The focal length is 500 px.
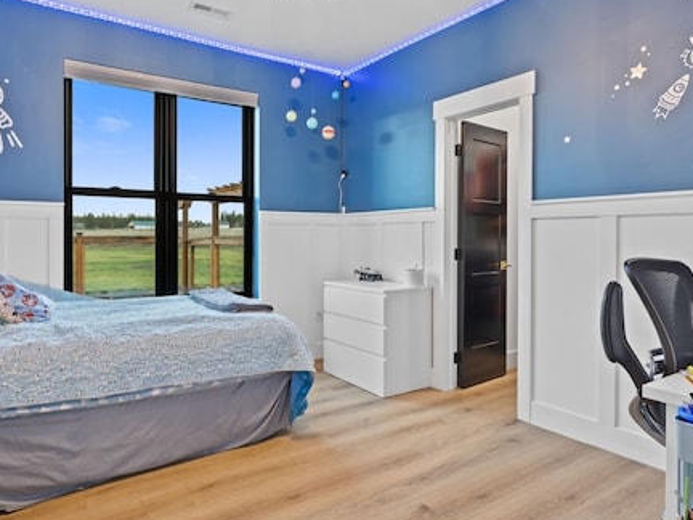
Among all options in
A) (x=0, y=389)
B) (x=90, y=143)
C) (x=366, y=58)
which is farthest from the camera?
(x=366, y=58)

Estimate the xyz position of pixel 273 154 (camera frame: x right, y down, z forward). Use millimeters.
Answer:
(-666, -953, 4459)

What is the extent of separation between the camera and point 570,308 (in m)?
3.02

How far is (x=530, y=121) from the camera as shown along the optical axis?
319 centimetres

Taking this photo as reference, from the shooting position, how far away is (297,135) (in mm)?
4581

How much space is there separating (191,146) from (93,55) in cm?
98

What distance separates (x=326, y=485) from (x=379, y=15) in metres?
3.12

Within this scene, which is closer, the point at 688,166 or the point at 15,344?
the point at 15,344

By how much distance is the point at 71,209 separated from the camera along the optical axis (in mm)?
3705

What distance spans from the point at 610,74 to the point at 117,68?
335 cm

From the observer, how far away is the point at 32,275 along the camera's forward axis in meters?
3.43

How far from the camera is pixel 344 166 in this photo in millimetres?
4823

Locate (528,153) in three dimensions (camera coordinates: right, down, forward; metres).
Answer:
(1.16, -0.68, 3.20)

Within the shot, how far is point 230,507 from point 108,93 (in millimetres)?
3210

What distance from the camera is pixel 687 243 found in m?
2.51

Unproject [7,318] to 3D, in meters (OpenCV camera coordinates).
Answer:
(-1.67, 0.29, 2.39)

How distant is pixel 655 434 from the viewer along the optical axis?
1.67 metres

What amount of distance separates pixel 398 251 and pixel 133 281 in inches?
87.2

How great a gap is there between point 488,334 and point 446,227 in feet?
3.36

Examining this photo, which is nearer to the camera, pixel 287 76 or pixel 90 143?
pixel 90 143

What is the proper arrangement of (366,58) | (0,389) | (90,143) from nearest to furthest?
(0,389) → (90,143) → (366,58)

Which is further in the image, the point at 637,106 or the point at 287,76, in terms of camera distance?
the point at 287,76

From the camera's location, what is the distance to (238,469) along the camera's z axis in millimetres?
2493
